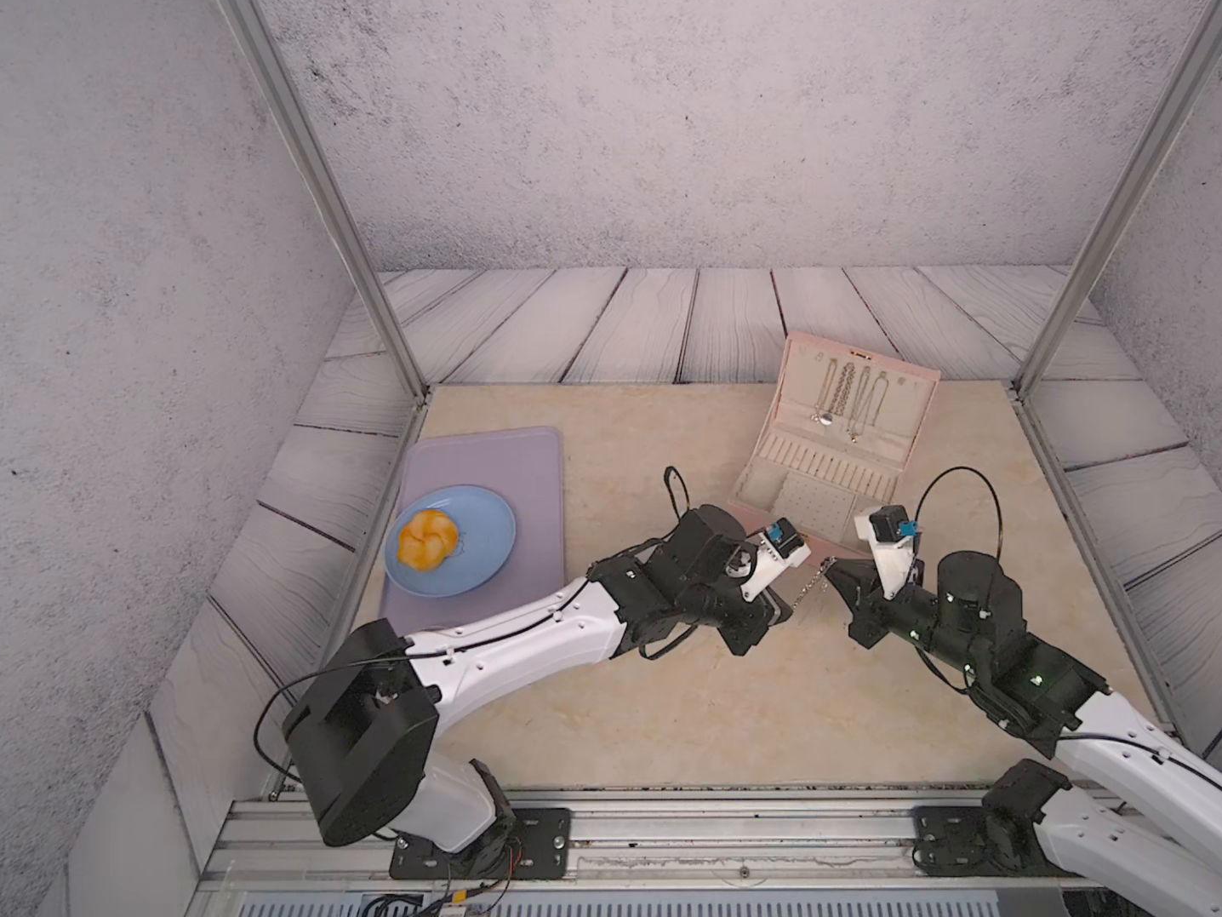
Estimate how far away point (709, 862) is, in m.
0.733
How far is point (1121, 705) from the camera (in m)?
0.532
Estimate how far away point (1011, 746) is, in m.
0.820
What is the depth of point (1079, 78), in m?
0.855
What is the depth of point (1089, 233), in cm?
102.3
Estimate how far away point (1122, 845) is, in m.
0.573
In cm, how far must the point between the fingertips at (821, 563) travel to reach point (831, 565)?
2.0
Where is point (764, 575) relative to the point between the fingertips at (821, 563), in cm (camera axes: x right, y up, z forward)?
-7.4, -0.2, -5.7
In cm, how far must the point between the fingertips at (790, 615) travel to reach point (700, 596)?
16.5
